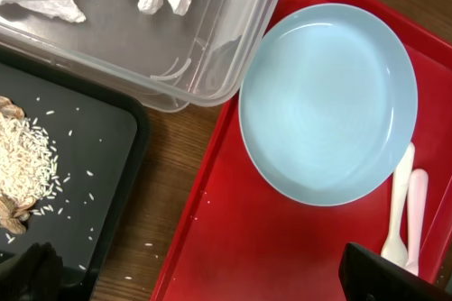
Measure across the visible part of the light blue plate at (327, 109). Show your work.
True size ≈ 18.8 cm
Edge pixels: (286, 196), (371, 15)
Size in the image = √((371 − 286)² + (196 − 15)²) = 200 px
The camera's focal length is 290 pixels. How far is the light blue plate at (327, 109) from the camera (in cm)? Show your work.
Depth = focal length × true size / size in the image = 290 × 18.8 / 200 = 27.3 cm
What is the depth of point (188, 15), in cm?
25.1
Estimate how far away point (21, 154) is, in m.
0.234
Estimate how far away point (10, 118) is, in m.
0.230
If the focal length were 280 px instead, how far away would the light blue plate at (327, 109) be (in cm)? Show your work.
Depth = focal length × true size / size in the image = 280 × 18.8 / 200 = 26.3 cm
